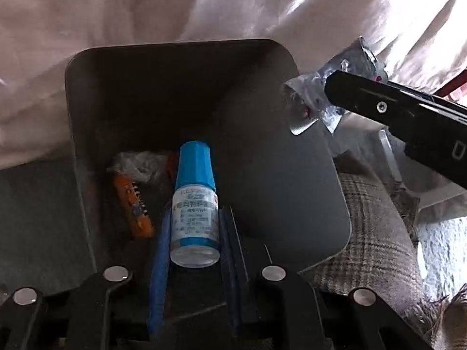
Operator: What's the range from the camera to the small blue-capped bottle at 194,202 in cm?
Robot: 11.4 cm
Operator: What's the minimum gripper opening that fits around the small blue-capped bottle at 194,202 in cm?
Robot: 1.8 cm
